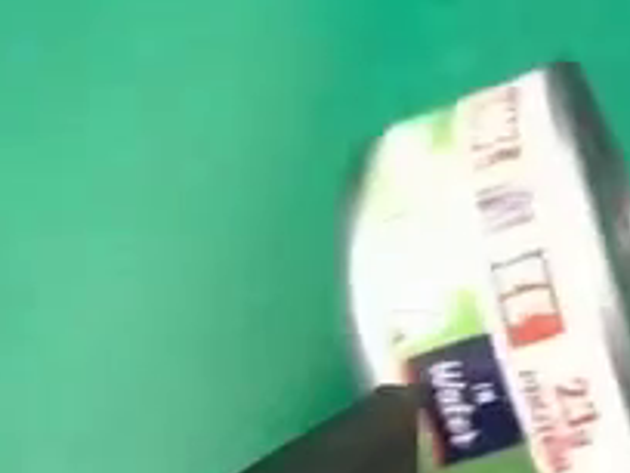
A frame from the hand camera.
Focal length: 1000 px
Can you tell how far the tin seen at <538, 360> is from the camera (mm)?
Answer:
The tin seen at <538, 360> sits about 122 mm away.
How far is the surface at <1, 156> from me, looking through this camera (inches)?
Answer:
The surface at <1, 156> sits about 8.3 in away.
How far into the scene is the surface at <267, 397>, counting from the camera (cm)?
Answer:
Close to 18.9 cm.
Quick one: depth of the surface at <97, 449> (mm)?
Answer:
About 177 mm.
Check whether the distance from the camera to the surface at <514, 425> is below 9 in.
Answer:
Yes
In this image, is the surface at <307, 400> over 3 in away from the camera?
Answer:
Yes
